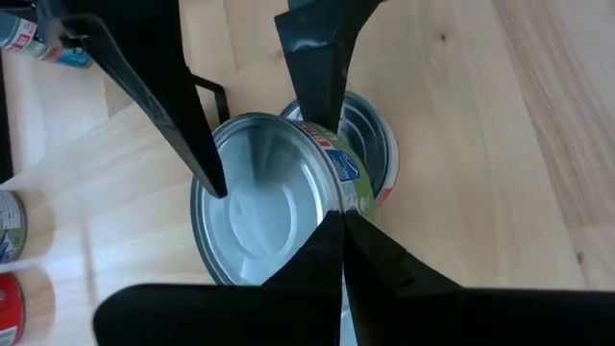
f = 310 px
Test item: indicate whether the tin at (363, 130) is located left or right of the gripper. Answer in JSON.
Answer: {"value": "right"}
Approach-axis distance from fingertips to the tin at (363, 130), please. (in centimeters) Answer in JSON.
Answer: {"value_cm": 8.5}
